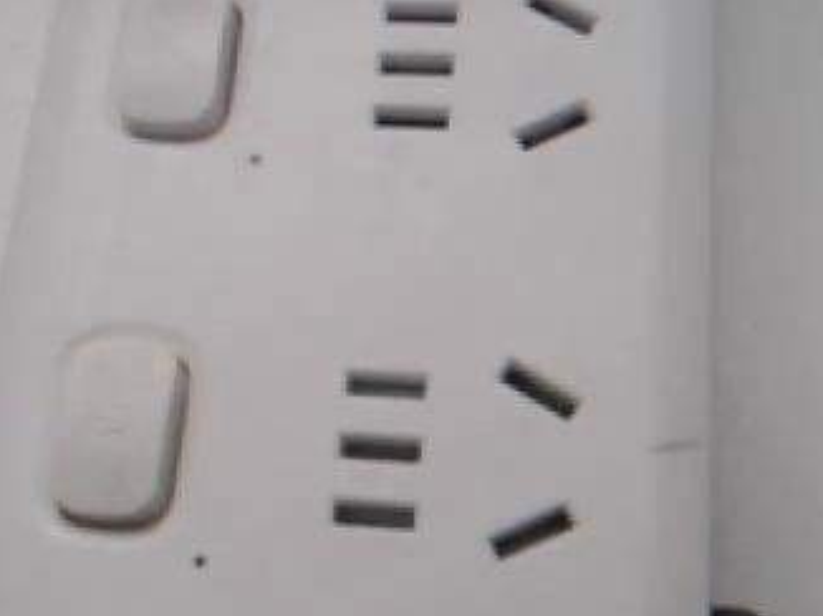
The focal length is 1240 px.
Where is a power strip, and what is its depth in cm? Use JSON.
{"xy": [326, 533], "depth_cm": 11.2}
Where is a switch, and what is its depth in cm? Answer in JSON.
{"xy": [180, 21], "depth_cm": 13.3}
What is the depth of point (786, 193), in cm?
15.4
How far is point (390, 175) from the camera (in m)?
0.124
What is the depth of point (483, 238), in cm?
12.1
